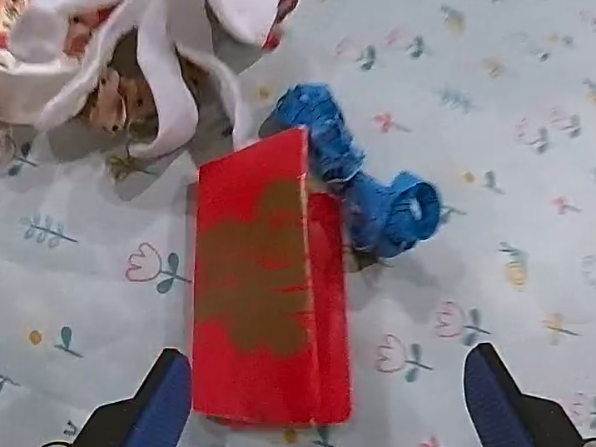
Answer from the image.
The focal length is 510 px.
Trimming the image from the bottom edge upward, which of the red packet at x=270, y=285 or the crumpled blue wrapper stays visible longer? Answer: The crumpled blue wrapper
In this photo, which edge of the crumpled blue wrapper faces toward the red packet at x=270, y=285: right or left? Answer: Left
